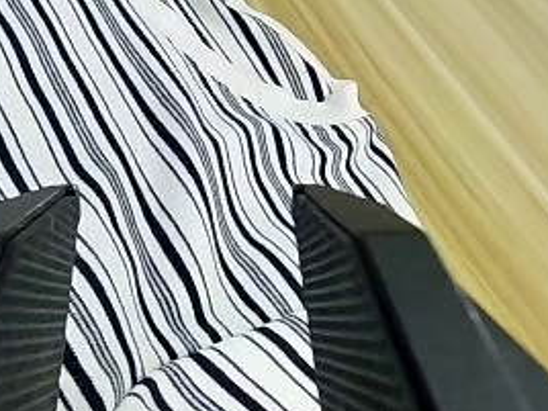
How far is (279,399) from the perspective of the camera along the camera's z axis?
0.170 m

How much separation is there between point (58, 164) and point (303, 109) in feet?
0.415

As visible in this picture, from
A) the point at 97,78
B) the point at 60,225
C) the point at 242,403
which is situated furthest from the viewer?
the point at 97,78

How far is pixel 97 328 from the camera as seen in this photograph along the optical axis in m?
0.151

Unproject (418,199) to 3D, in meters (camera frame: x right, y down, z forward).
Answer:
(0.063, -0.003, 0.285)

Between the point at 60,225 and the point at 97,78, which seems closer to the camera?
the point at 60,225

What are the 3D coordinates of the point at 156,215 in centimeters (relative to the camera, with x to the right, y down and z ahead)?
(-3.6, 0.3, 18.5)

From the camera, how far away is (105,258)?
0.165 meters

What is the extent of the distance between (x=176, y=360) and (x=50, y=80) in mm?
97

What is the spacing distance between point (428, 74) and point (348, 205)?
31.2 cm

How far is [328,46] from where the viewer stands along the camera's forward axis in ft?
1.070

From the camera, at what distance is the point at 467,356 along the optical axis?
0.064 m

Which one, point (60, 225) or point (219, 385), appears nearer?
point (60, 225)

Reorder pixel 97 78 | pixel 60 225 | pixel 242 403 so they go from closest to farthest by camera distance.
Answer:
1. pixel 60 225
2. pixel 242 403
3. pixel 97 78

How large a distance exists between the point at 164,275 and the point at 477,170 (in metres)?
0.216

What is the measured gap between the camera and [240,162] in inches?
8.83

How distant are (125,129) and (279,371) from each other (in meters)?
0.089

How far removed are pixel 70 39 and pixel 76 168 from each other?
60 mm

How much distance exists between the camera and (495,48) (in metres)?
0.485

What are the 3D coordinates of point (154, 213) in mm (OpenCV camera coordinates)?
(-36, 3, 185)

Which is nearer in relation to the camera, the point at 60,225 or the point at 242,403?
the point at 60,225

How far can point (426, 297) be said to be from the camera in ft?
0.225

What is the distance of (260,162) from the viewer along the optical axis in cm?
23.2
